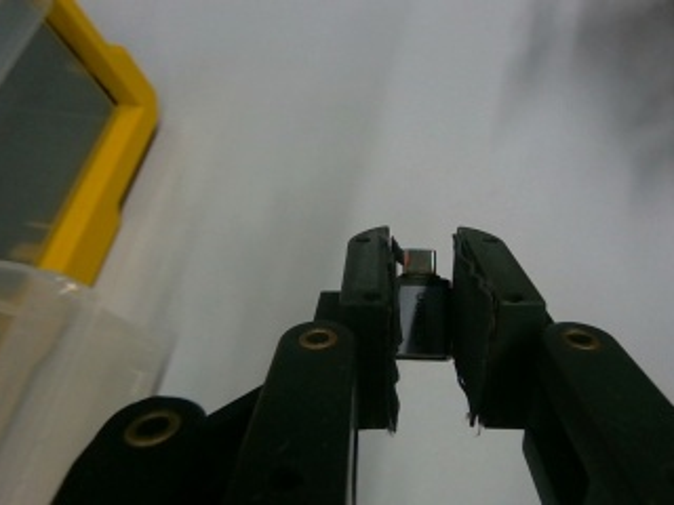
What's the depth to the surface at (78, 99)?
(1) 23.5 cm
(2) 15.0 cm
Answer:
1
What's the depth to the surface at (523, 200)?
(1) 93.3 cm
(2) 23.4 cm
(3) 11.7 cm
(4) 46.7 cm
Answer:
2
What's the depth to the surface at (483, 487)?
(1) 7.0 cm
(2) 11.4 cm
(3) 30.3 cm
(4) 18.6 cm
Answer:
4
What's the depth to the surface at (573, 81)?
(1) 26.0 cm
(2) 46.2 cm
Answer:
1
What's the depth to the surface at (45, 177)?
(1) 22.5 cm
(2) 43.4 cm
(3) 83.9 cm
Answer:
1
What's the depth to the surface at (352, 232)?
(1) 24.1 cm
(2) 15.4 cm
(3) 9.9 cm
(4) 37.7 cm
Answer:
1
